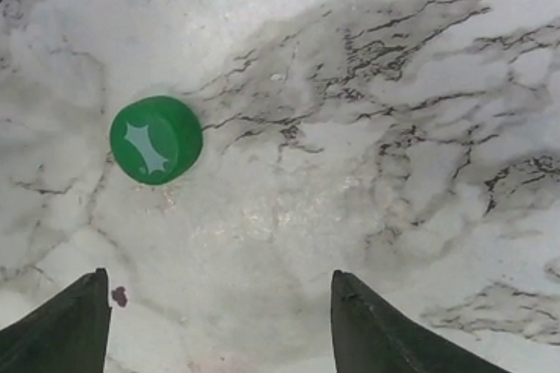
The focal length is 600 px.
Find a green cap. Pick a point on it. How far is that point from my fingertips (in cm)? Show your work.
Where the fingertips would meet: pixel (218, 290), depth ≈ 14.9 cm
Green cap: pixel (154, 135), depth ≈ 19.6 cm
Forward = object depth - fingertip depth = 19.6 - 14.9 = 4.7 cm
Right of the fingertips ≈ -2.3 cm
Down from the fingertips ≈ -4.5 cm
Straight-line distance = sqrt(forward^2 + right^2 + down^2) = sqrt(4.7^2 + (-2.3)^2 + (-4.5)^2) = 6.9 cm
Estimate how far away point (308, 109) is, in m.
0.19
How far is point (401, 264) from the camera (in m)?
0.20
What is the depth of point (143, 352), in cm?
25.4
